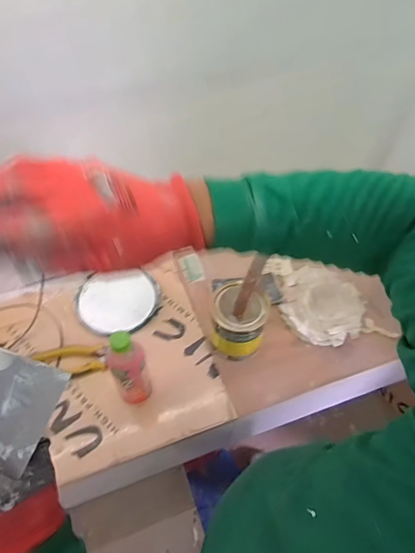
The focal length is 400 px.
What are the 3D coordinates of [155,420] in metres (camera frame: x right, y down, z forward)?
(-0.095, 0.263, 0.741)

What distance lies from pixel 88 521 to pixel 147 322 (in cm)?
41.8

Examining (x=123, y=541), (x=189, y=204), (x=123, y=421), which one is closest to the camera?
(x=189, y=204)

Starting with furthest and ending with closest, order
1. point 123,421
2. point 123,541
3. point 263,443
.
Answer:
1. point 263,443
2. point 123,541
3. point 123,421

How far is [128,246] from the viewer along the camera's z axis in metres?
0.293

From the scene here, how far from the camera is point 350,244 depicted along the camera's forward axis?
35.3 centimetres

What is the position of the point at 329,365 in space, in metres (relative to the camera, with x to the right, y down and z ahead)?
(0.249, 0.182, 0.827)

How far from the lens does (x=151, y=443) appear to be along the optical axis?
2.345 feet

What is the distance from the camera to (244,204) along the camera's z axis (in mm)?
333

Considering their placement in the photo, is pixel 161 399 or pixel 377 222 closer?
pixel 377 222

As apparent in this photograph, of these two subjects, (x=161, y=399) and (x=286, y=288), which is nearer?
(x=161, y=399)

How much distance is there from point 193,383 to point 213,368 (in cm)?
4.7

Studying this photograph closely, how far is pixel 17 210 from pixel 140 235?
0.086 m

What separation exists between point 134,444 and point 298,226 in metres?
0.543

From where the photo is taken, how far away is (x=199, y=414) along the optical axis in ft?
2.457

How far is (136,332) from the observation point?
32.98 inches

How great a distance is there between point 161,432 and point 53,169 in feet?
1.878

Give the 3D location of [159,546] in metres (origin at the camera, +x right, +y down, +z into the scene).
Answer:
(-0.099, 0.558, 0.837)

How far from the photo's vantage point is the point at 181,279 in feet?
3.024

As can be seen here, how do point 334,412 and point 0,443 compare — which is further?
point 334,412

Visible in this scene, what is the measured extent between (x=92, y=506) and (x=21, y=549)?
56.3 centimetres

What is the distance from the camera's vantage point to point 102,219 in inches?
10.57

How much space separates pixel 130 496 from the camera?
86.3 cm
